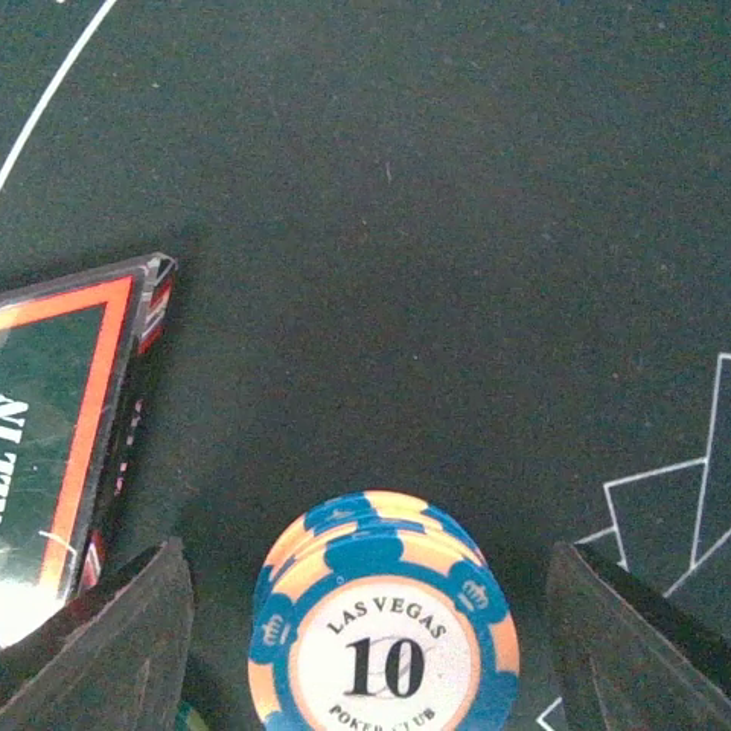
fingertip-to-chip at (386, 631) distance:
1.1 cm
